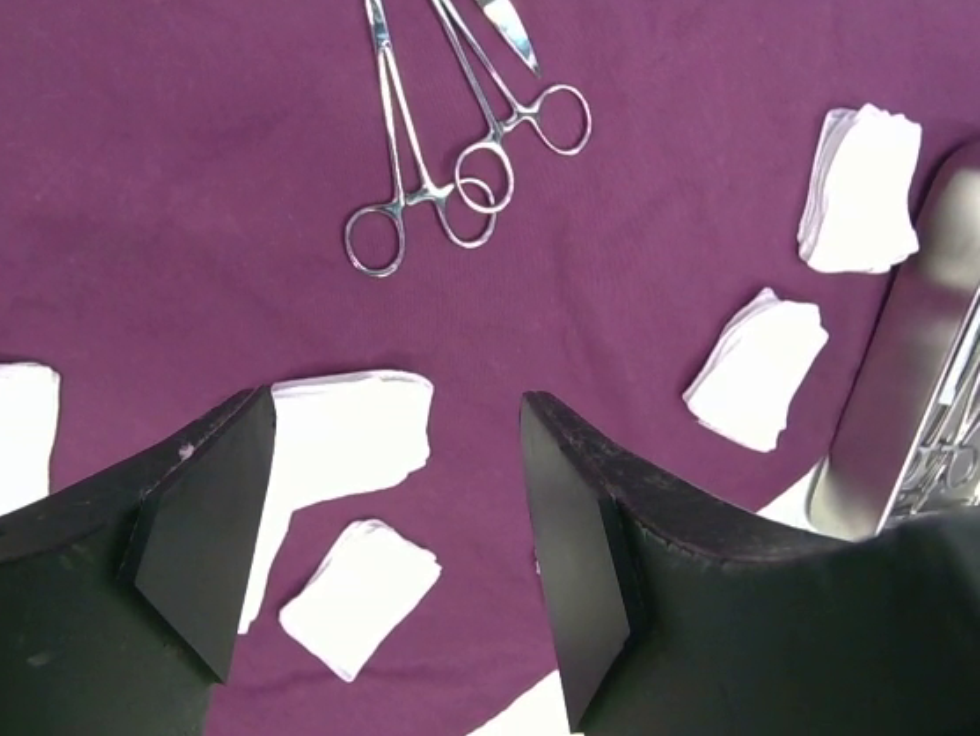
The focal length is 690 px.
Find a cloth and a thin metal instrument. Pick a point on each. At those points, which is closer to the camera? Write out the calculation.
Cloth: at (375, 576), depth ~ 31.5 cm
Thin metal instrument: at (430, 192), depth ~ 26.9 cm
Compare the depths: 26.9 < 31.5
Answer: thin metal instrument
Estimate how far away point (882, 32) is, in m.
0.304
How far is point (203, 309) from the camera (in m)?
0.260
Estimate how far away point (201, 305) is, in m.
0.259
